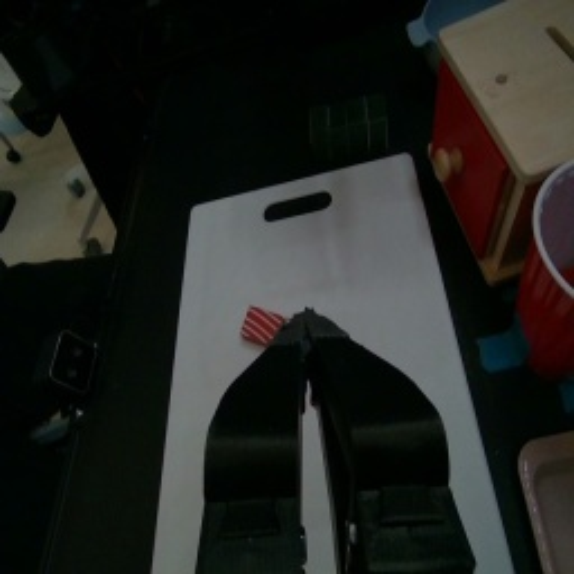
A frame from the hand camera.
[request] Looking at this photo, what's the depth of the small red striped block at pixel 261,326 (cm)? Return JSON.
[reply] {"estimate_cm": 35.0}
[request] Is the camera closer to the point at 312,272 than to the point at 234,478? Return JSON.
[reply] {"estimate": false}
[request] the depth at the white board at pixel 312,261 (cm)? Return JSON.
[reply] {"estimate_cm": 38.5}
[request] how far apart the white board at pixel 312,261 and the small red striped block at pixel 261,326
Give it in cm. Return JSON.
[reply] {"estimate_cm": 8.1}
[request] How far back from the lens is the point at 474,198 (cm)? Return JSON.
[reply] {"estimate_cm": 31.3}
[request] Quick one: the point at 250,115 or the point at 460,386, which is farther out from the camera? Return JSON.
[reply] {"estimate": "point at 250,115"}
